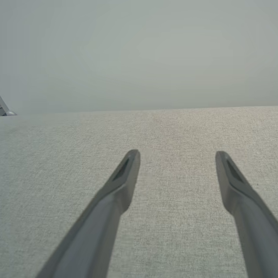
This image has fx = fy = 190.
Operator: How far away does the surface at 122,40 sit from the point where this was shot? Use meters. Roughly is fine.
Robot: 0.53 m.
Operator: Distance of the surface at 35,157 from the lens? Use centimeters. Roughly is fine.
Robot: 33 cm or so.
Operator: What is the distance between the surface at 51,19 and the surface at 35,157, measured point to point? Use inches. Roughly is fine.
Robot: Looks like 17 in.
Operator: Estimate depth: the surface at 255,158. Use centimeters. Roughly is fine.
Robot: Estimated at 24 cm.
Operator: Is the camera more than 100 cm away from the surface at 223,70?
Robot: nope
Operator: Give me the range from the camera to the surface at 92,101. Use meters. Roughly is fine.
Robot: Somewhere near 0.69 m.
